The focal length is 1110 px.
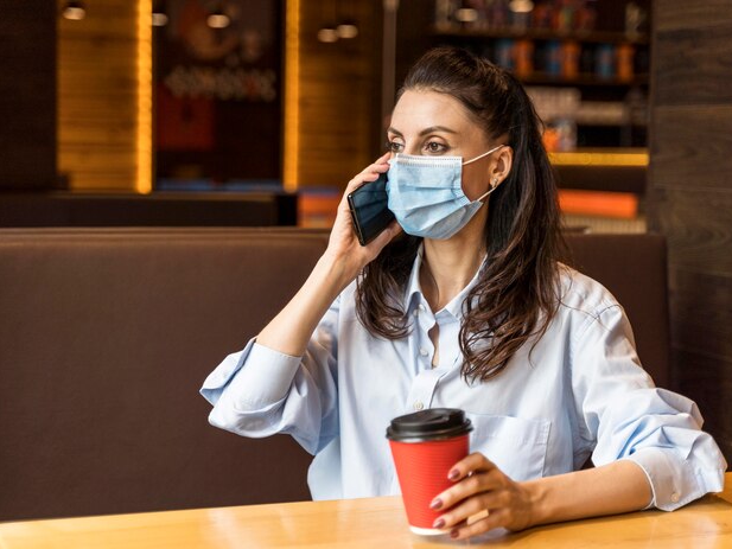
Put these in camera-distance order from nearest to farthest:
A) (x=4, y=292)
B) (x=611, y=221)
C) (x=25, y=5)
1. (x=4, y=292)
2. (x=25, y=5)
3. (x=611, y=221)

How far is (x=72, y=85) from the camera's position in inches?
399

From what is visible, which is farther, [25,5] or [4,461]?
[25,5]

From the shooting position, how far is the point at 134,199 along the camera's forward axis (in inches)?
168

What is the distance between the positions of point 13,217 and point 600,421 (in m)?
3.03

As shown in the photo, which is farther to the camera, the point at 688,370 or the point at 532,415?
the point at 688,370

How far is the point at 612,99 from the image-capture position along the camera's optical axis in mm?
10741

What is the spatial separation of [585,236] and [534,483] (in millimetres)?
1305

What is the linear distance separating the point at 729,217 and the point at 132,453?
1473 millimetres

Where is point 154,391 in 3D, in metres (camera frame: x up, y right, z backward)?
(-0.25, -0.45, -2.35)

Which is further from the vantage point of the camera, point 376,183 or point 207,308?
point 207,308

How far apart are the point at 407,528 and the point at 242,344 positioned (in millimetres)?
1125

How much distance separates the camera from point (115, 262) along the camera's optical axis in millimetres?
2332

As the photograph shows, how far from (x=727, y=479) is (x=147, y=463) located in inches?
48.7

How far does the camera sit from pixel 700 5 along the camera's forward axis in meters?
2.71

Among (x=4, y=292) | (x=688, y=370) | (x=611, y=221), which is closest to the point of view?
(x=4, y=292)

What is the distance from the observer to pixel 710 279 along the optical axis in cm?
270

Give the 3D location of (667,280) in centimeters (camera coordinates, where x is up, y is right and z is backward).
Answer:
(-1, 72, -266)

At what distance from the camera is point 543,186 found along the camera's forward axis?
76.3 inches

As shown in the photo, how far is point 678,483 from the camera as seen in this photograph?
147 centimetres

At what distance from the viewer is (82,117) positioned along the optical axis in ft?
33.5

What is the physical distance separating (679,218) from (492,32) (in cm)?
728

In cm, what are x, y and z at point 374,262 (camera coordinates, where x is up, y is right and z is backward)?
(2, 1, -194)
